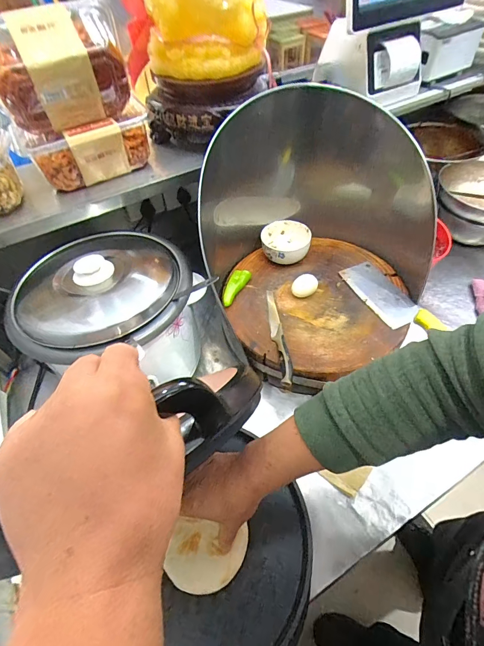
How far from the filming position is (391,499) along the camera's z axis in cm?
52.1

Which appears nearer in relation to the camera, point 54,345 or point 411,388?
point 411,388

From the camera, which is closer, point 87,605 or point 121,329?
point 87,605

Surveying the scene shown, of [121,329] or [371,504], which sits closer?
[121,329]

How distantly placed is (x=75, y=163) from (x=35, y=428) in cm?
51.4

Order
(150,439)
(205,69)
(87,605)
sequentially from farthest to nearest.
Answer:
(205,69) → (150,439) → (87,605)

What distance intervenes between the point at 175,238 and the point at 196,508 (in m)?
0.67

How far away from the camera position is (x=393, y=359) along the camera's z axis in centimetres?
33.4

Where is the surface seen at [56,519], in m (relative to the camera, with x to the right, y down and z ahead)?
(-0.081, 0.085, 0.149)

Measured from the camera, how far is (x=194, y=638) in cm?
40.7

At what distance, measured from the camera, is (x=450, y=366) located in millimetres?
295

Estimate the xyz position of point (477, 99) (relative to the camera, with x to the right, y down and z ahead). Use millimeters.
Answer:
(721, -684, 1049)

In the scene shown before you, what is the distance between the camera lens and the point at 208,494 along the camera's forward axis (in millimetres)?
404

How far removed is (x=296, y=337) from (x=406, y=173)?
0.68 m

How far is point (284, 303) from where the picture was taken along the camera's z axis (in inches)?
27.07

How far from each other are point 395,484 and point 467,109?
115.8 cm

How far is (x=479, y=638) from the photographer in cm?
26.7

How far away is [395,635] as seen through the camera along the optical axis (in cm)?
91.7

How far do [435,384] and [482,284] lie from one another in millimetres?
606

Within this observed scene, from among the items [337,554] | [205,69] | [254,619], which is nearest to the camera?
[254,619]

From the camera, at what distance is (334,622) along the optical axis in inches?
38.09

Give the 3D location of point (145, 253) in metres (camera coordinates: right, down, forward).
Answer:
(-0.171, -0.123, 0.610)

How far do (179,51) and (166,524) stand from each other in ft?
2.09
